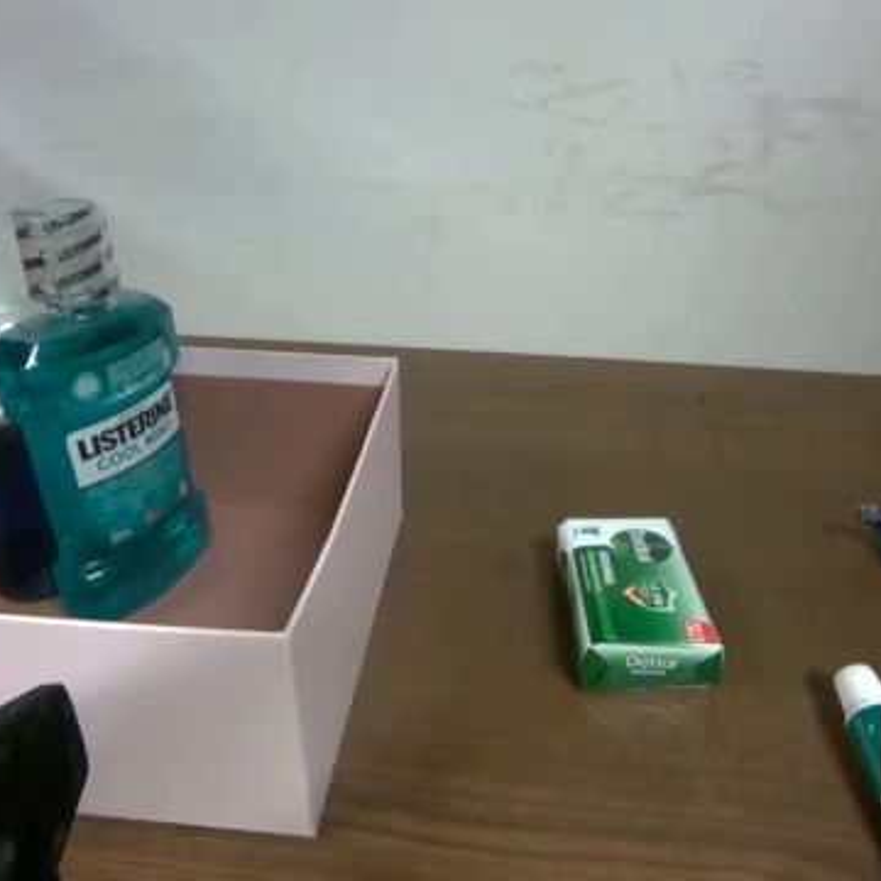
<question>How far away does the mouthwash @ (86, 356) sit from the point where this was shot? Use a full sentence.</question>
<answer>The mouthwash @ (86, 356) sits 29.5 cm from the camera.</answer>
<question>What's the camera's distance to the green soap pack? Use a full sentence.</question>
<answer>The distance from the camera to the green soap pack comes out to 31.1 cm.</answer>
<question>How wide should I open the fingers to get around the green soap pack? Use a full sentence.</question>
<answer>Edge to edge, the green soap pack spans 5.3 cm.</answer>
